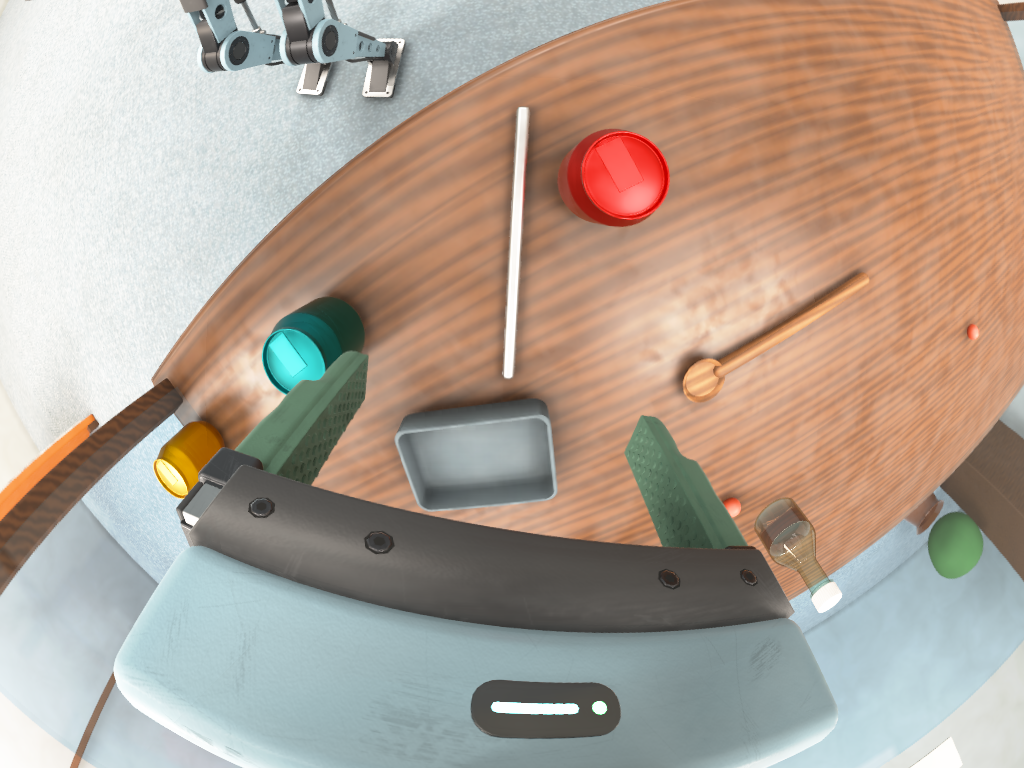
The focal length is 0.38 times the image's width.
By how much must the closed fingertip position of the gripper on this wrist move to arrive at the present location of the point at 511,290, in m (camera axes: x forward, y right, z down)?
(0.088, 0.003, -0.068)

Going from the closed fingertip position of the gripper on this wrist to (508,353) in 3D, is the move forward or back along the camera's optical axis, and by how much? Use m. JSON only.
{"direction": "forward", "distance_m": 0.106}

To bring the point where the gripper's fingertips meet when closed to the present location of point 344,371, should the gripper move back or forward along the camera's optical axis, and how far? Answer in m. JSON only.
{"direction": "back", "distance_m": 0.027}

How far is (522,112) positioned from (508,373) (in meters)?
0.170

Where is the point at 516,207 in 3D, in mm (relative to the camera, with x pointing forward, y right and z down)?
(218, 3, -106)

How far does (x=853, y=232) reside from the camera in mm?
220

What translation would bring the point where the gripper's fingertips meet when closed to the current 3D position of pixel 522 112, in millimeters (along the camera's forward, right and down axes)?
(40, 9, -170)

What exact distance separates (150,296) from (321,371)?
1.662 metres

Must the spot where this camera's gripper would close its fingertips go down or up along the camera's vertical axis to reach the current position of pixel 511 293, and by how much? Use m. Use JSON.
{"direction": "up", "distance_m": 0.066}

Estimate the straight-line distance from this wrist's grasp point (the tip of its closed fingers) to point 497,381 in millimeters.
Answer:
125

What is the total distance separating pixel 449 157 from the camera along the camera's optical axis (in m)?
0.211

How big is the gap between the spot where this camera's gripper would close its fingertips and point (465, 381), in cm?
12.8

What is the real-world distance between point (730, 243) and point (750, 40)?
0.162 m

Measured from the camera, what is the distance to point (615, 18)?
0.168m

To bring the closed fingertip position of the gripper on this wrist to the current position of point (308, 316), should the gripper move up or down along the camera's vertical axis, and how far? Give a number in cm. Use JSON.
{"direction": "up", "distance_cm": 4.7}

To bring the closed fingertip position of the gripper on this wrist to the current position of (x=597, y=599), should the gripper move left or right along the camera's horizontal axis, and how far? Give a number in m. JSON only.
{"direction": "right", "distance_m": 0.016}

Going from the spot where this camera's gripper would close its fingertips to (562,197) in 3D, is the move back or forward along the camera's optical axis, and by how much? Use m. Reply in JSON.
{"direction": "forward", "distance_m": 0.055}

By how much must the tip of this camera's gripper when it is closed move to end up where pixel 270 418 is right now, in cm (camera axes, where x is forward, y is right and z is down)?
(-6.1, -6.2, 0.0)

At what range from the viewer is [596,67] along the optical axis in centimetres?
18.4

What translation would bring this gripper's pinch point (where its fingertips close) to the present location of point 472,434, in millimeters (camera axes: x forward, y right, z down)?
(139, -27, 29)
